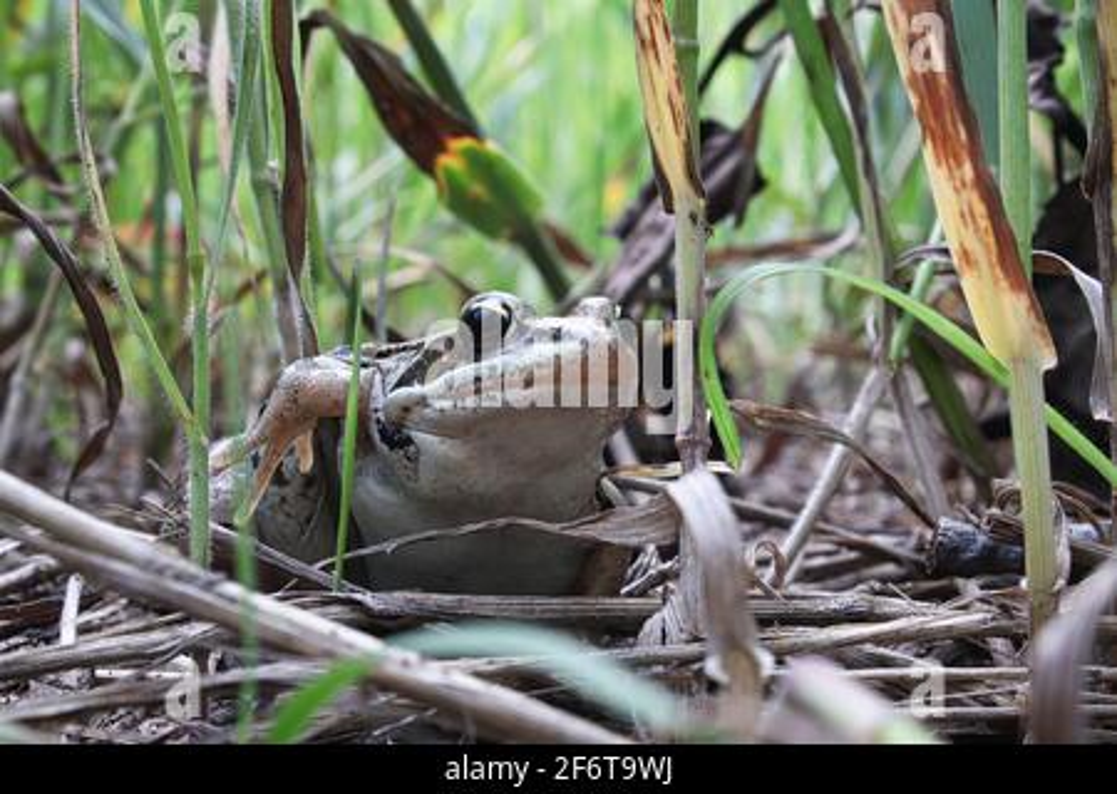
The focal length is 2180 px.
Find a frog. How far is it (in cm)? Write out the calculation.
Location: (450, 452)
Edge pixels: (217, 507), (634, 403)
Apparent size = √((634 − 217)² + (507 − 403)²) = 430 px
Actual size ≈ 5.0 cm
Distance = focal length × actual size / apparent size = 2180 × 5.0 / 430 = 25.3 cm
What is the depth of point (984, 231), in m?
0.21
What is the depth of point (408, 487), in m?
0.26
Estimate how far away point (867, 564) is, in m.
0.30
